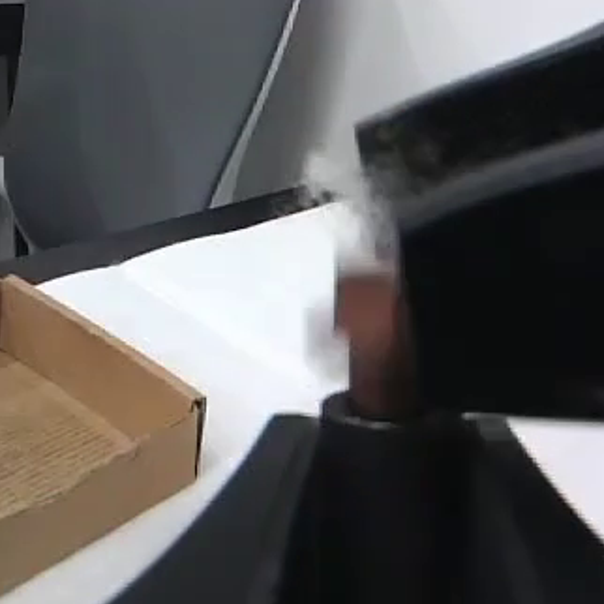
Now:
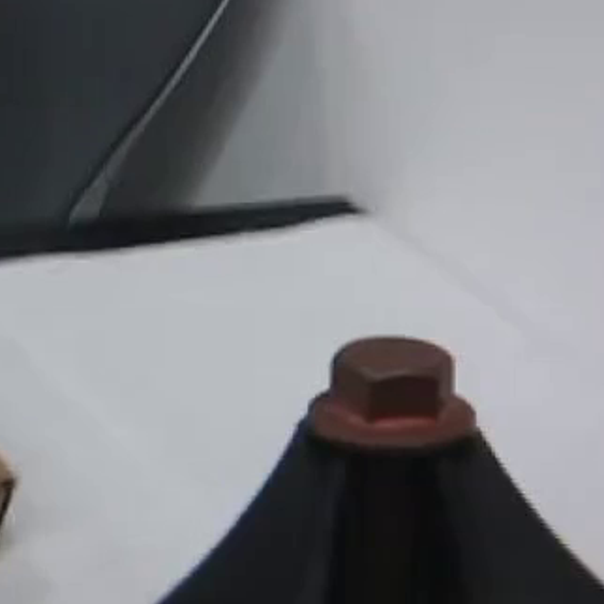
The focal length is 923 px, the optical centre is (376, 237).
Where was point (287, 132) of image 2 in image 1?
[385, 100]
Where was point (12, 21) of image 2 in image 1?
[114, 64]
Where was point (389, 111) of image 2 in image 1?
[477, 50]
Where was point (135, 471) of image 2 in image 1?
[310, 393]
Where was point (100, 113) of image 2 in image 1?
[210, 124]
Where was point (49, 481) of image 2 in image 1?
[234, 411]
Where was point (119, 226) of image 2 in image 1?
[247, 205]
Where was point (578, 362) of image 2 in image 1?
out of view
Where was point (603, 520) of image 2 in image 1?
out of view
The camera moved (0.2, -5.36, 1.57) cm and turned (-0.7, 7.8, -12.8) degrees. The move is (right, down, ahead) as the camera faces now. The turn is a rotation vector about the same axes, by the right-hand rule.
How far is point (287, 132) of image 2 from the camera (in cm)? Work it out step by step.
In image 1: (385, 100)
Lens distortion: small
Without the rotation = (385, 100) rotated by (0.7, -7.8, 12.8) degrees = (291, 79)
Disparity in y = 79 − 132 = -53 px
Pixels from centre = 79 − 237 = -158 px
Depth = (focal length × move down − pixels from centre × move ahead) ÷ disparity = (923 × (-5.36) − (-158) × 1.57) ÷ (-53) = (-4947.28 − (-248.06)) ÷ (-53) = -4699.22 ÷ (-53) = 88.7 cm
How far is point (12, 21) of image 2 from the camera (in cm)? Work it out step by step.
In image 1: (114, 64)
Lens distortion: small
Without the rotation = (114, 64) rotated by (0.7, -7.8, 12.8) degrees = (22, -27)
Disparity in y = -27 − 21 = -48 px
Pixels from centre = -27 − 237 = -264 px
Depth = (focal length × move down − pixels from centre × move ahead) ÷ disparity = (923 × (-5.36) − (-264) × 1.57) ÷ (-48) = (-4947.28 − (-414.48)) ÷ (-48) = -4532.8 ÷ (-48) = 94.4 cm
